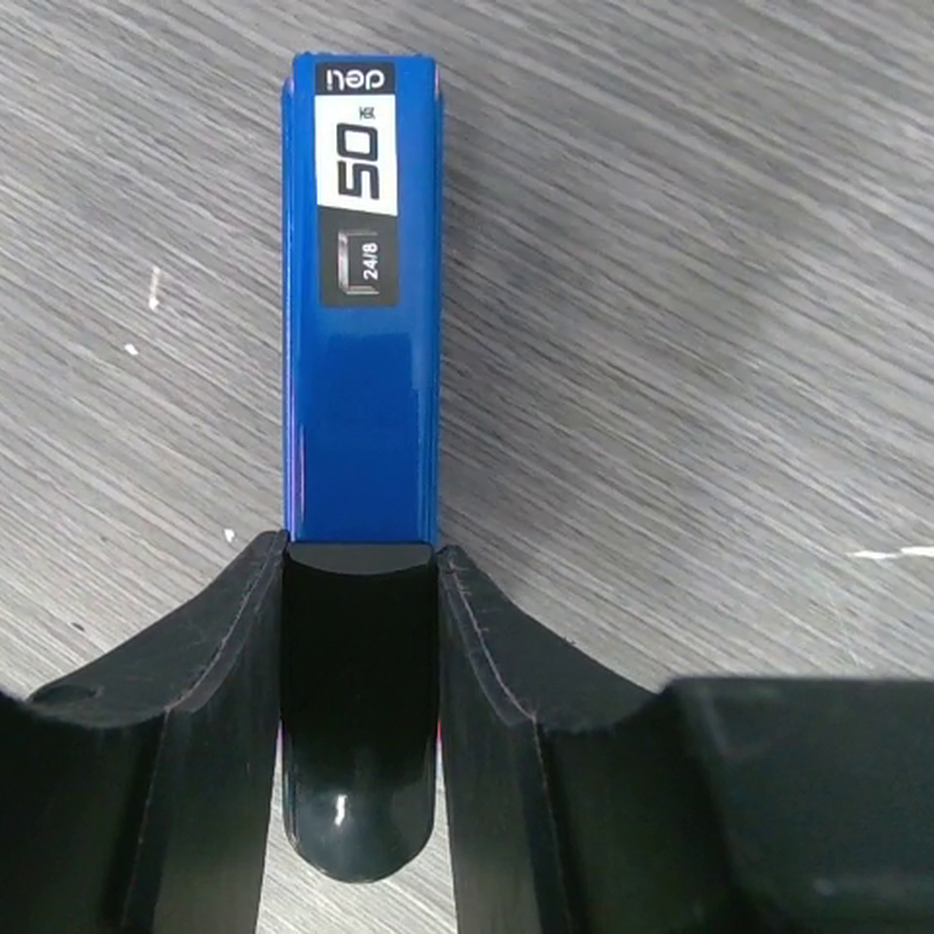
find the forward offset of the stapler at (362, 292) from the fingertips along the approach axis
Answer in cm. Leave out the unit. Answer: 2.0
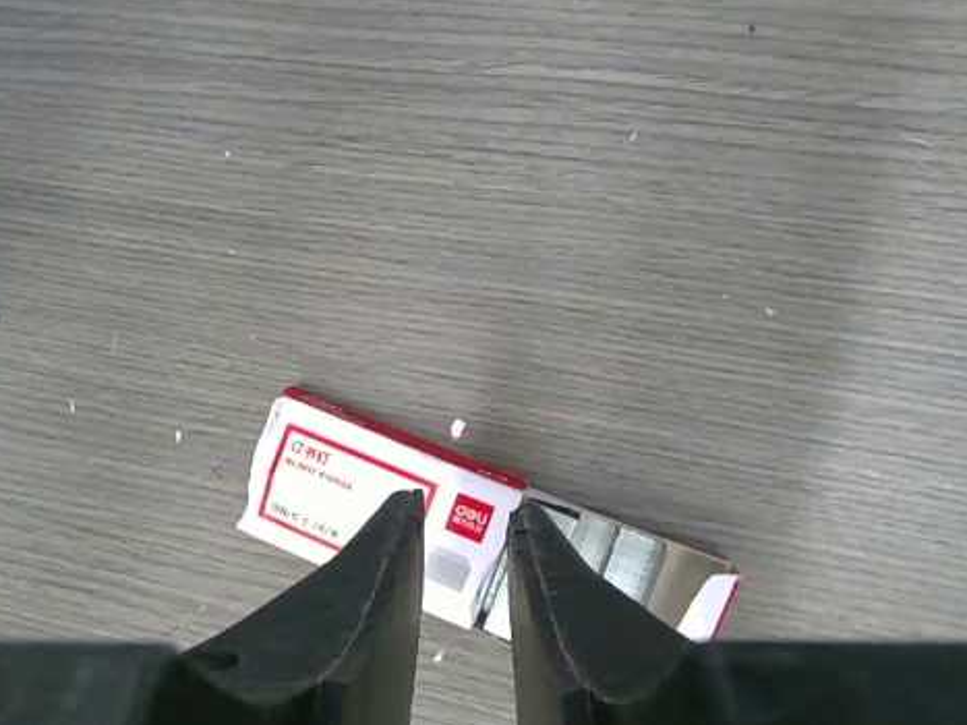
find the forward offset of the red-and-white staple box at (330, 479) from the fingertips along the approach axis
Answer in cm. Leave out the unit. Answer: 3.8
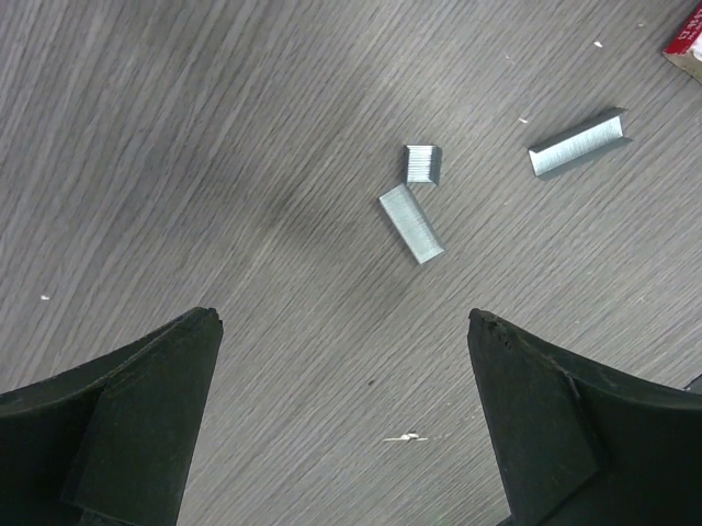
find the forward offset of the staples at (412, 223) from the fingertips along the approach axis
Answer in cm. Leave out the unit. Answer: 4.4
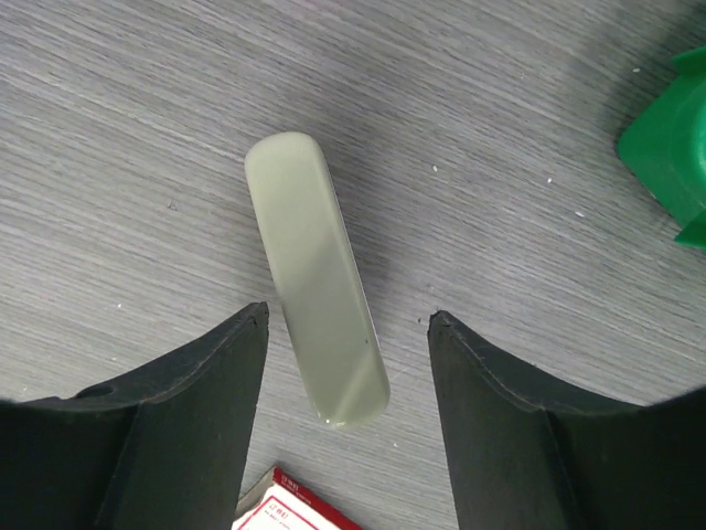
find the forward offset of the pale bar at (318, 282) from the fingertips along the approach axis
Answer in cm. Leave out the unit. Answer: 0.7
